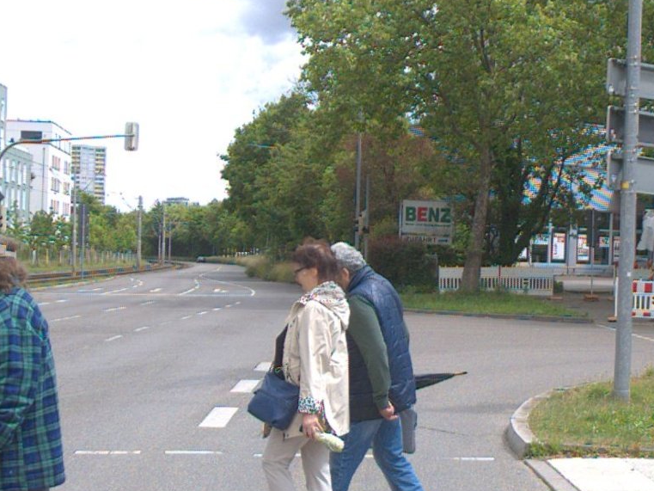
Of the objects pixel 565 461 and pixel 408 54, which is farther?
pixel 408 54

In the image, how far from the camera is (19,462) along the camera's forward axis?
5439 mm

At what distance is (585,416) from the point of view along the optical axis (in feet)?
40.7

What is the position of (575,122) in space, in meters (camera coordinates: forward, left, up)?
(45.29, -8.14, 3.84)

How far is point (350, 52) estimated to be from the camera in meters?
41.4

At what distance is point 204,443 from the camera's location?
1141 cm

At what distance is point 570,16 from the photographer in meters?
42.1

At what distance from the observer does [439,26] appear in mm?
42544

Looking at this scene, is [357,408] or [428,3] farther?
[428,3]

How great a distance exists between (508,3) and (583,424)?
97.6ft

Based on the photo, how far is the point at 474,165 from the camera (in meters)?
54.1

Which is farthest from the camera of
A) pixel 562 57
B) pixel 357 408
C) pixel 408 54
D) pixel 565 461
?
pixel 408 54

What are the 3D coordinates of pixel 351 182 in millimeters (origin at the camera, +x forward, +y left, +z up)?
(59662, -1048, 2576)

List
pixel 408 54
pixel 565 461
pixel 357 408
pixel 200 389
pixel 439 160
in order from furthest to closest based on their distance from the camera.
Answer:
1. pixel 439 160
2. pixel 408 54
3. pixel 200 389
4. pixel 565 461
5. pixel 357 408

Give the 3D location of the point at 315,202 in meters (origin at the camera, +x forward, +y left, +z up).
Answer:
(65.15, 0.50, 1.90)

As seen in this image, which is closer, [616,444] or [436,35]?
[616,444]

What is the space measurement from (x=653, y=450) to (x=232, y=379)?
710 centimetres

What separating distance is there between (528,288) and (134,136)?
16046mm

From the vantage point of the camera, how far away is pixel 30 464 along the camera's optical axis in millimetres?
5472

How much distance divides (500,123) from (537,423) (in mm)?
39054

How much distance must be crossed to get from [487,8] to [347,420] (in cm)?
3645

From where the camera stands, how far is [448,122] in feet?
161

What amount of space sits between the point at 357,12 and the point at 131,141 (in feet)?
46.3
